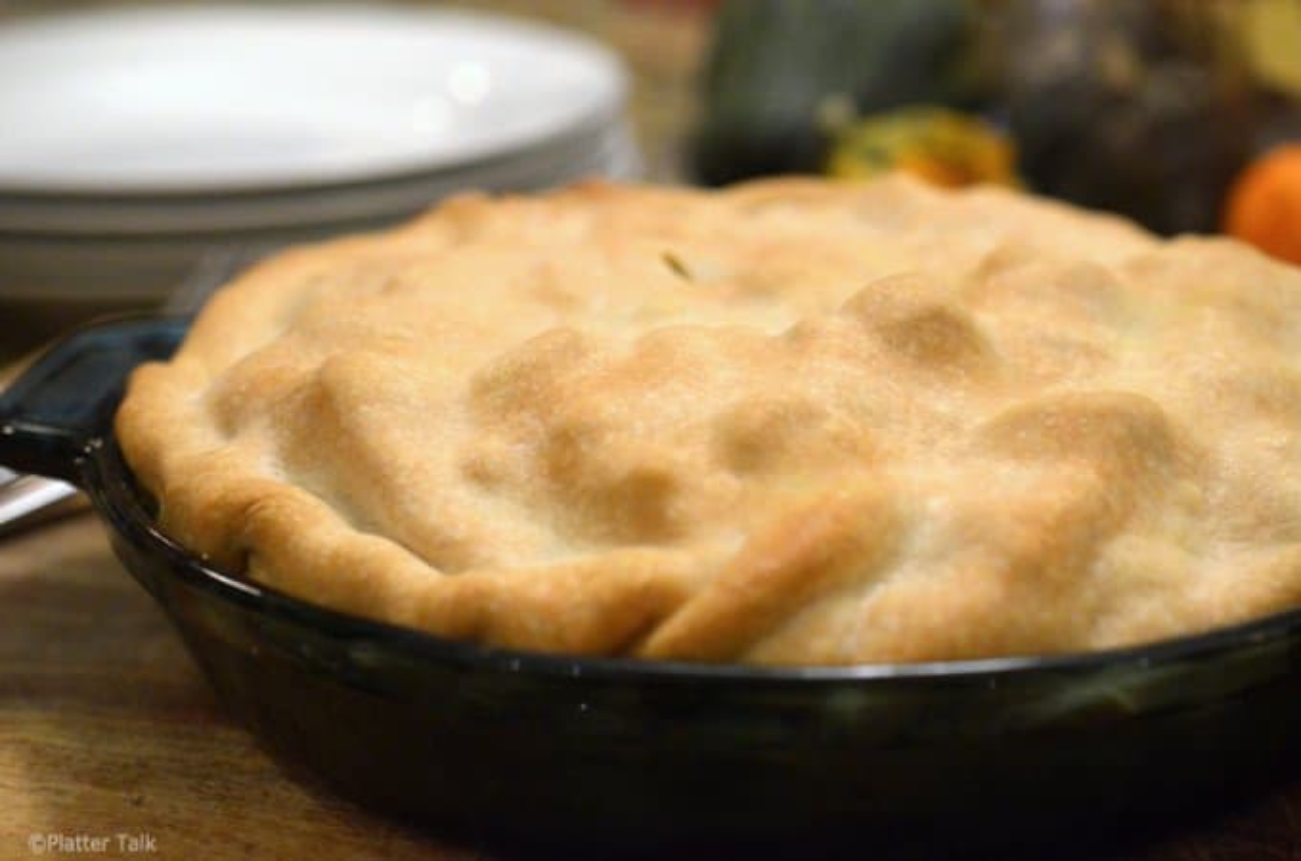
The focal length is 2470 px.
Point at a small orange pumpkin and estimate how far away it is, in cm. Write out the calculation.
Location: (1269, 203)
Edge pixels: (1265, 251), (1273, 150)
Apparent size = sqrt((1273 - 1265)^2 + (251 - 150)^2) = 101 px
Actual size: about 5.5 cm
Distance = focal length * actual size / apparent size = 2470 * 5.5 / 101 = 134.5 cm
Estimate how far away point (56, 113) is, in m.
1.58
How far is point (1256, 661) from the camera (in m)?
0.82
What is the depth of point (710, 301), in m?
0.99
